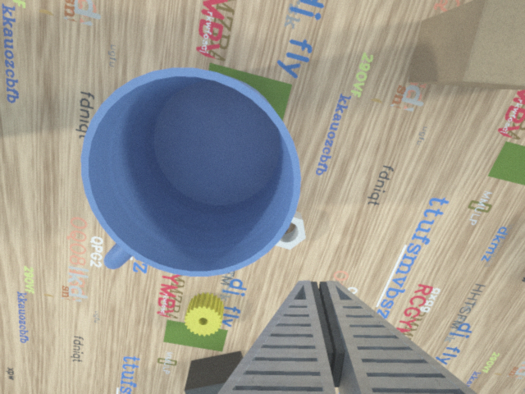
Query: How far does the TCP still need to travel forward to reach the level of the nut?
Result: 10.6 cm
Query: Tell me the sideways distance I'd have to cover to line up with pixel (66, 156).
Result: Left 15.9 cm
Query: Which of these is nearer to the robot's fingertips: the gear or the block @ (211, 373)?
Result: The gear
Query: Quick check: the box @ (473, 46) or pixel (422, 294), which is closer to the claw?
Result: The box @ (473, 46)
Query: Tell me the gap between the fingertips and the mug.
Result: 13.2 cm
